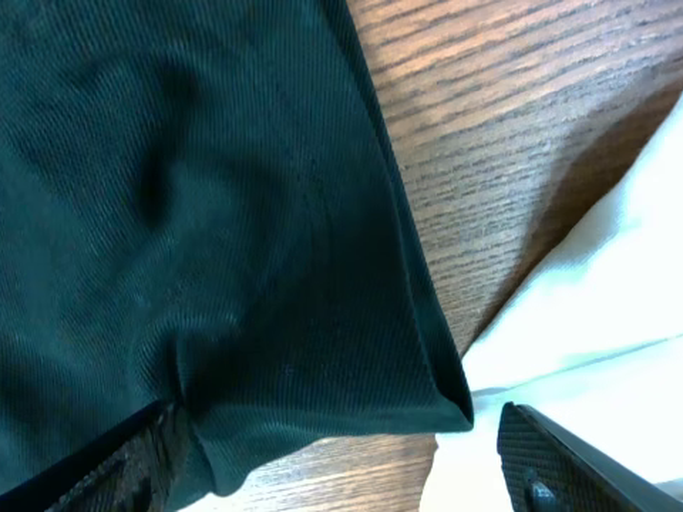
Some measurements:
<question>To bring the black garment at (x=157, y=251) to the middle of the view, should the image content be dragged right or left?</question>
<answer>right</answer>
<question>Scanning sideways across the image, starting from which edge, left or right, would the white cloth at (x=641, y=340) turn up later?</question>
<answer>left</answer>
